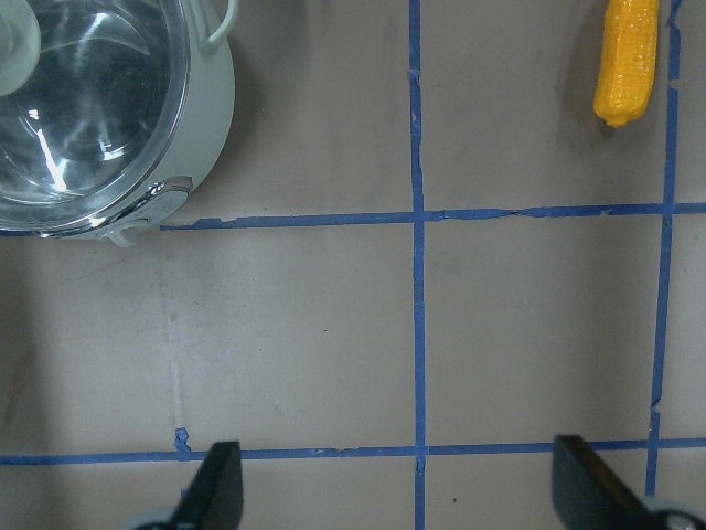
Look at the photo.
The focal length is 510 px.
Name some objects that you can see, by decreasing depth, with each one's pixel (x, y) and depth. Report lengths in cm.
- yellow toy corn: [626, 82]; 43.2 cm
- white pot with lid: [113, 112]; 42.3 cm

